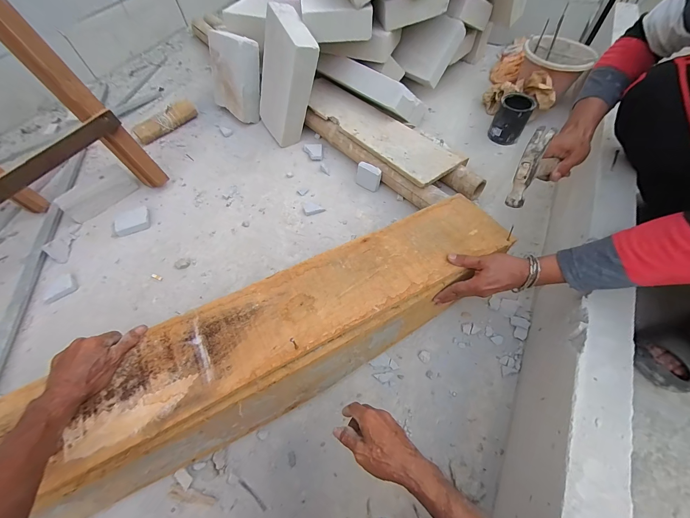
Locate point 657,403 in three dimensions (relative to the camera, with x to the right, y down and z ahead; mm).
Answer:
(639, 295, 593)

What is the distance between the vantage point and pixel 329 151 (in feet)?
3.379

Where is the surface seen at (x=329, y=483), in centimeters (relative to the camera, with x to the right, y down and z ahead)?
(-3.0, 42.1, 54.3)

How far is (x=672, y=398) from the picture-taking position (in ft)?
1.949

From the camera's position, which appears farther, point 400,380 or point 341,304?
point 400,380

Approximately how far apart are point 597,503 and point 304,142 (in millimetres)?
1118

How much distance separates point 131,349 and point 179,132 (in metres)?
0.983

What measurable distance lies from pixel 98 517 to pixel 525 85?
1.605 m

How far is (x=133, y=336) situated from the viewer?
0.470 m

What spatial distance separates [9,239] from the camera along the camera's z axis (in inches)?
35.52

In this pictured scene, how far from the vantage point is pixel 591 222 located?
574 mm

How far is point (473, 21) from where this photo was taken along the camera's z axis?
107.6cm

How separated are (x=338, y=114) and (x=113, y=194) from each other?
0.786 m

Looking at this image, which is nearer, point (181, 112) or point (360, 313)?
point (360, 313)

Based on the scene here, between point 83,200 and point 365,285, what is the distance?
946 millimetres

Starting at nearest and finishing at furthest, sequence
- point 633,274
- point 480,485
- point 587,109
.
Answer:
point 633,274 < point 480,485 < point 587,109

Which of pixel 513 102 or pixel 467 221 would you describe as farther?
pixel 513 102

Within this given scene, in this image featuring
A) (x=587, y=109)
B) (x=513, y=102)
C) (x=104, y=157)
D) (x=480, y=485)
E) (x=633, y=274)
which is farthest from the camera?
(x=104, y=157)

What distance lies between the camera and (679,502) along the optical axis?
0.507m

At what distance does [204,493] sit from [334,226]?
0.670 meters

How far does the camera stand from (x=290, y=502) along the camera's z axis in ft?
1.745

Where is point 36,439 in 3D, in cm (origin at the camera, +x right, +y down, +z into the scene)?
(-36.1, 21.1, 33.9)

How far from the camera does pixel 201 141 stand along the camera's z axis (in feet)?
3.653
